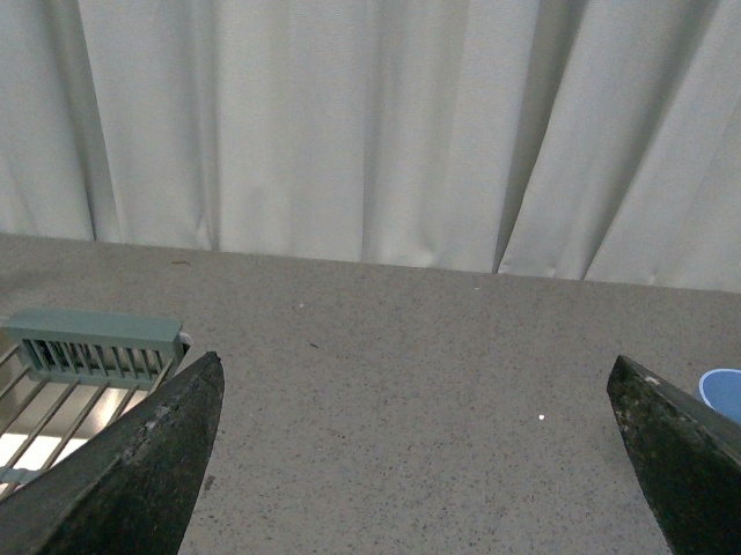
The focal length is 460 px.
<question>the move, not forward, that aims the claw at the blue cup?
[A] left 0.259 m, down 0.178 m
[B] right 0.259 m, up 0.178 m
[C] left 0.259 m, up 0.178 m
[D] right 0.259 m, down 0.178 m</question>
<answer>D</answer>
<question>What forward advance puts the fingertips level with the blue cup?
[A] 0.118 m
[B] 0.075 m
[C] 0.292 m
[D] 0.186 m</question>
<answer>D</answer>
